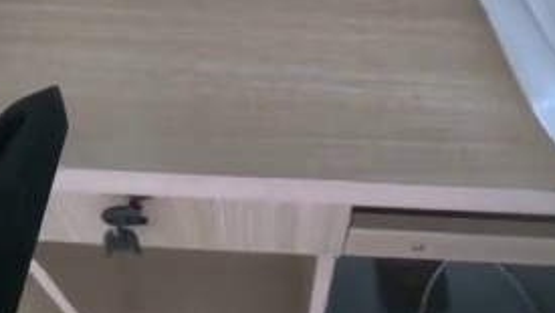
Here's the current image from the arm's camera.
Prompt: What depth does the camera see the spot at pixel 190,112 at? I need it in mm.
Response: 403

Prompt: What depth does the camera see the spot at pixel 160,168 at? I need it in mm.
Response: 381

Prompt: What depth does the camera see the spot at pixel 430,142 at? I need it in mm.
Response: 398

Prompt: What depth does the camera see the spot at pixel 331,299 at? I need it in mm.
Response: 1044

Prompt: What depth does the camera see the spot at pixel 398,29 at? I need it in mm.
Response: 445

